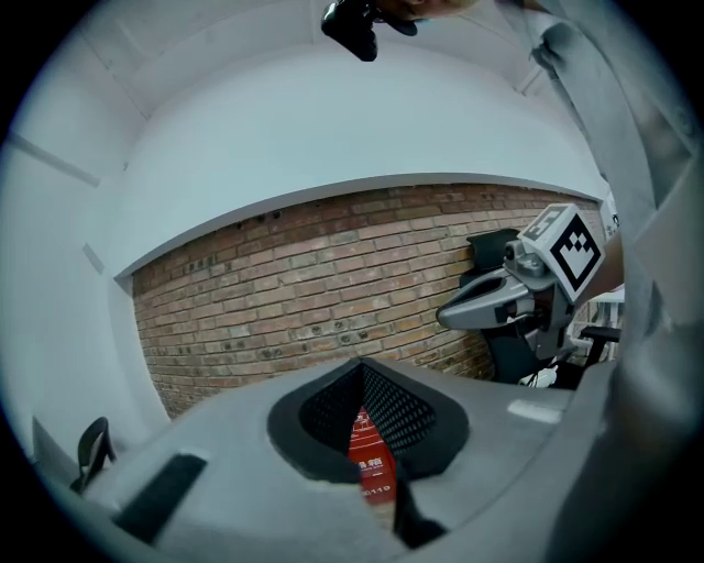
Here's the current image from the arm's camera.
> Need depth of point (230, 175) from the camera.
523 mm
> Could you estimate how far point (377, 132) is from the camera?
553 mm
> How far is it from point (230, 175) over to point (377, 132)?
636 mm
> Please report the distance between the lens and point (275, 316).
648 mm
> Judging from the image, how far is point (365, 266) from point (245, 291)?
532 mm
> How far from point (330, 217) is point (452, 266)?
590 mm
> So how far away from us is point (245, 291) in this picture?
648 mm
